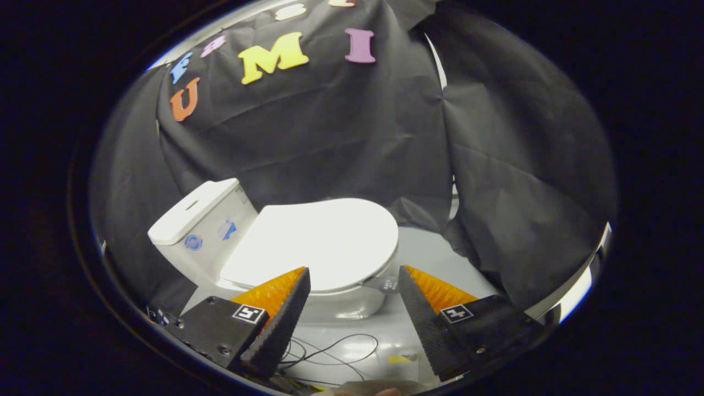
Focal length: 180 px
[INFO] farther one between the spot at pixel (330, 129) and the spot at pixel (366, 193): the spot at pixel (366, 193)
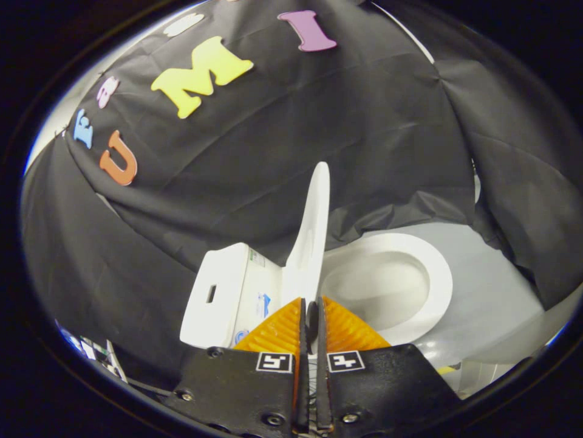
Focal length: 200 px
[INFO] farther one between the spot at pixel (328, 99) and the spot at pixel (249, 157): the spot at pixel (249, 157)
